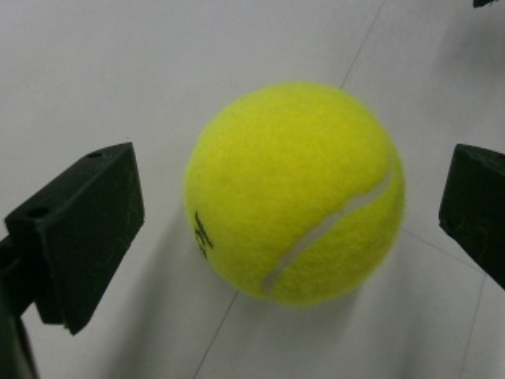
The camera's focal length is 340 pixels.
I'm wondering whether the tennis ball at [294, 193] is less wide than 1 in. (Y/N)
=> N
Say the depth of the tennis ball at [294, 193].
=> ~77 mm
